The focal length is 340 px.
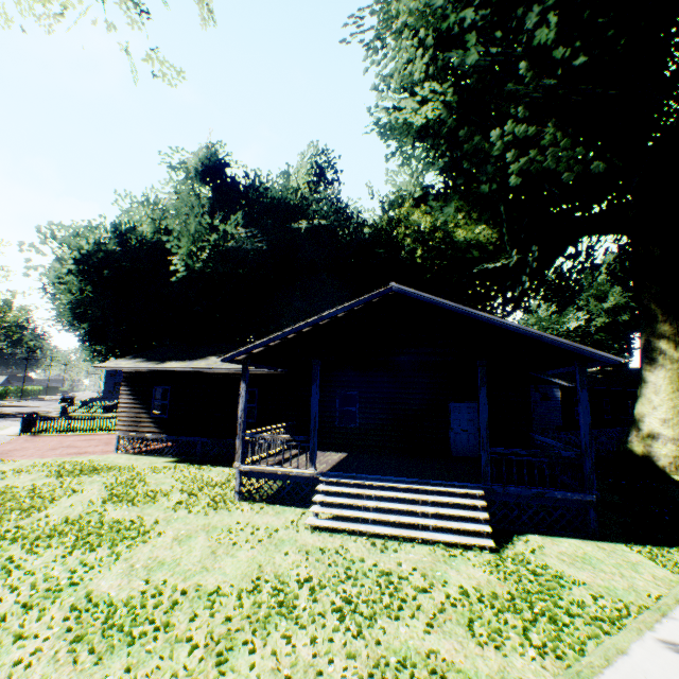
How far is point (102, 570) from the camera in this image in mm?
6477

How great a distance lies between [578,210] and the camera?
23109 mm

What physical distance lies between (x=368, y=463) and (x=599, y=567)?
6.76 m

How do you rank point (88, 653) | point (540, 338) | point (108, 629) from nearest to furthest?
1. point (88, 653)
2. point (108, 629)
3. point (540, 338)

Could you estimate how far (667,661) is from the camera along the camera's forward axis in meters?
4.45

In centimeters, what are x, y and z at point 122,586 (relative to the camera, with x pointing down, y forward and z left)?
(434, 598, 382)

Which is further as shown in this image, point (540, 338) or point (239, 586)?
point (540, 338)

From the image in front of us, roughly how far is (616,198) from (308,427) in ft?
96.8

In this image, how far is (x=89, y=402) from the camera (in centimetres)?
6328

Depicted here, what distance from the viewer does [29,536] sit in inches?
305

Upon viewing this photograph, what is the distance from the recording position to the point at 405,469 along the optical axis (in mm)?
11359

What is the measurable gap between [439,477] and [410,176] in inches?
1188

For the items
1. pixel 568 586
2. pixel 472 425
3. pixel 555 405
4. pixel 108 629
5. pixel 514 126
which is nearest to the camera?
pixel 108 629

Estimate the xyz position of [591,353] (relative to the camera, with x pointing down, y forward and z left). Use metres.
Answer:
(0.37, 8.66, -6.43)

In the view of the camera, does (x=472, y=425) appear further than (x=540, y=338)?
Yes

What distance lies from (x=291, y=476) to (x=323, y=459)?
2206 millimetres

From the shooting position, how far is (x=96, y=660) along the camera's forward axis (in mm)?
4340

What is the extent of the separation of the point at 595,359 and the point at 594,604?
5.37m

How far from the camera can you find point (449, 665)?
14.4 ft

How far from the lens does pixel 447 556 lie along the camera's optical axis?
741 cm

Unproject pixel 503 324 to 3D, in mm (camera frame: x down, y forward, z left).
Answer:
(-420, 9273, -4477)

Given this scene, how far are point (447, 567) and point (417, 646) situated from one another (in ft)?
8.24

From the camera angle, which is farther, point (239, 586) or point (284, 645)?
point (239, 586)
